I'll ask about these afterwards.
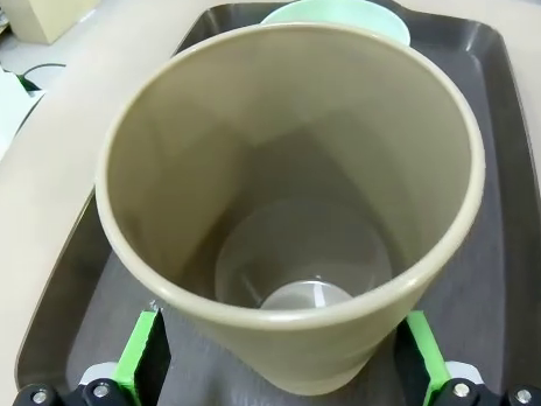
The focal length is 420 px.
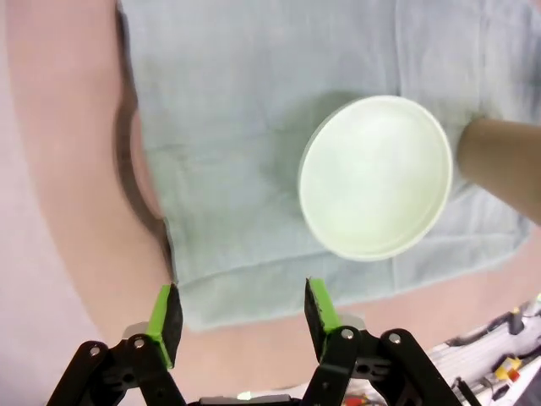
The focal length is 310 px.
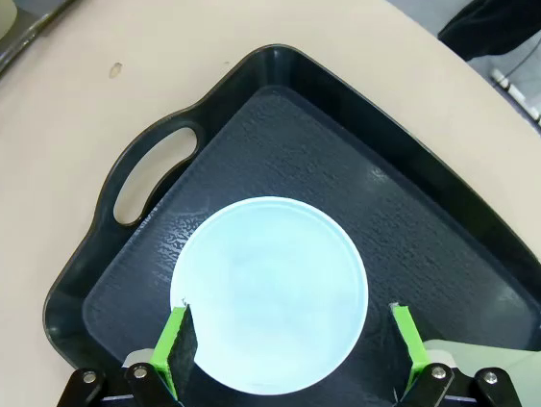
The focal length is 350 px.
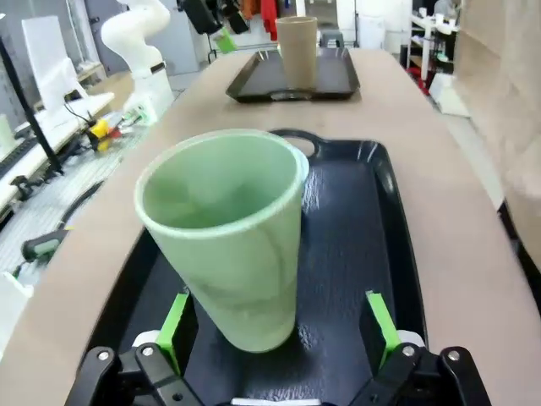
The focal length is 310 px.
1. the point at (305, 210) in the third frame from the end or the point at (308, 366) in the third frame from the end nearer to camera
point at (305, 210) in the third frame from the end
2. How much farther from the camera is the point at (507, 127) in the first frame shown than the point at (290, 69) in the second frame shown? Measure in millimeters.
68
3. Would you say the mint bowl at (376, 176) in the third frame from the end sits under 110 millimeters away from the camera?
No
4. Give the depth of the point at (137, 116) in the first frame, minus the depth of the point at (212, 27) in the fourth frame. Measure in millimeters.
-250
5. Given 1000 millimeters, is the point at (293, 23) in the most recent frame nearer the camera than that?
Yes
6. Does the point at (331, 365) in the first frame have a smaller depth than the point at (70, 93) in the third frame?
Yes
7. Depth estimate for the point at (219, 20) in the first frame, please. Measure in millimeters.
402
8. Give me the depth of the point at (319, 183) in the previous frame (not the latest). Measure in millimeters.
262
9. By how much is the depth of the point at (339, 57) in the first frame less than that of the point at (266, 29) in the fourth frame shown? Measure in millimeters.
3471
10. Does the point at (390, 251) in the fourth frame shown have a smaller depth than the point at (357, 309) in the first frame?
No
